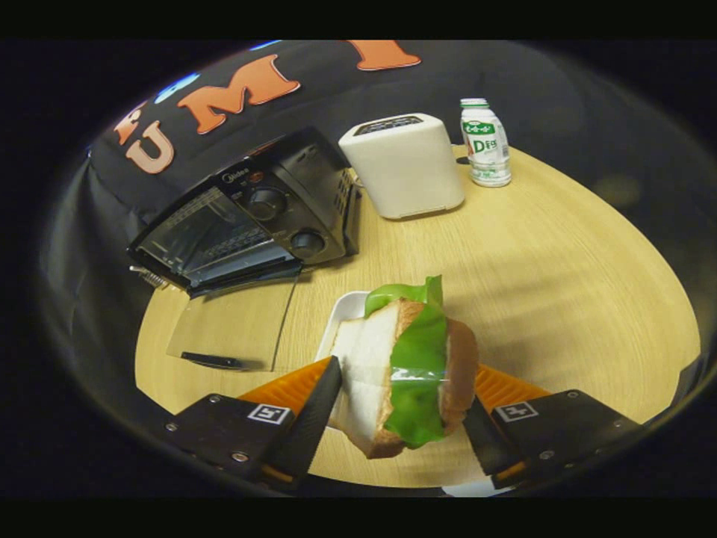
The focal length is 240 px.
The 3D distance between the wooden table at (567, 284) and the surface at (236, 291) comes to 43 centimetres.
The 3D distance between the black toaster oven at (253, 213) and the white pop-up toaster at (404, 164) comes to 17 centimetres.
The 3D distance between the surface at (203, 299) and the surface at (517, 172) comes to 61 centimetres.
